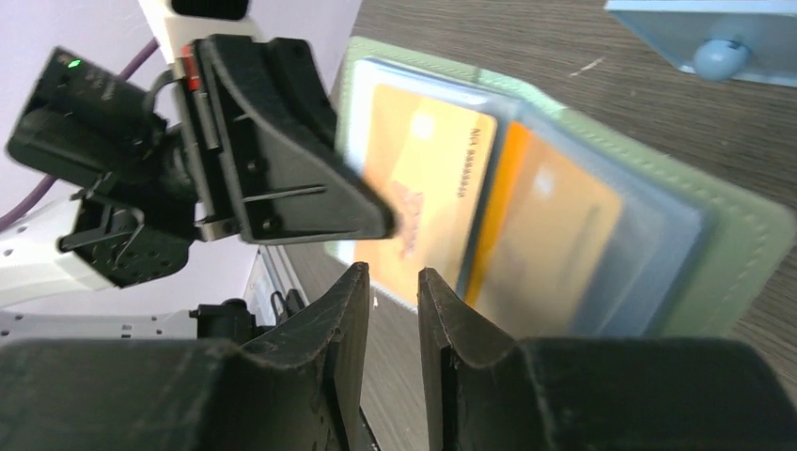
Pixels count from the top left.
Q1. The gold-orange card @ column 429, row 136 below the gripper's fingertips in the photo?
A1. No.

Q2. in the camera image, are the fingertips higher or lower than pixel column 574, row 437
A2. The fingertips are higher in the camera image.

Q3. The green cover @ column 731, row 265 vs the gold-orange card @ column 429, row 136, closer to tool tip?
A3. The gold-orange card is nearest.

